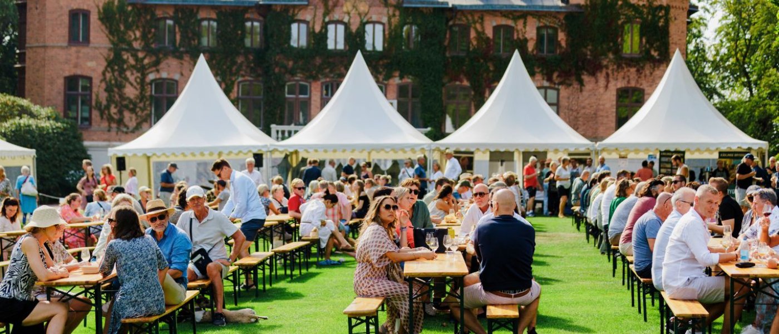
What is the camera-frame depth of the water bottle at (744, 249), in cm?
755.9
